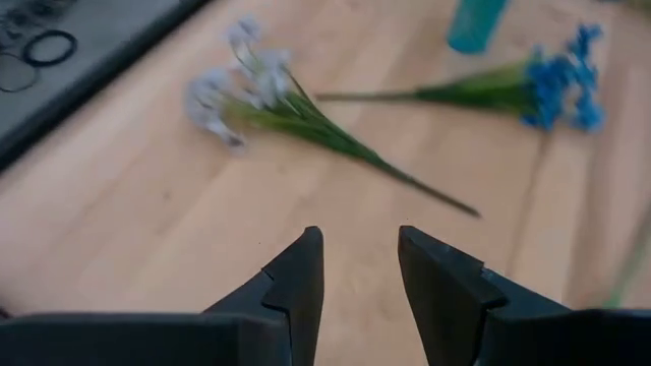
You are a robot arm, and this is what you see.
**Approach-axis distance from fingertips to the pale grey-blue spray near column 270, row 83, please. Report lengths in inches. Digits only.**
13.2

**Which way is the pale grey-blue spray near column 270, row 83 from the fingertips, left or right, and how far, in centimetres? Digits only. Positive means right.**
-8.5

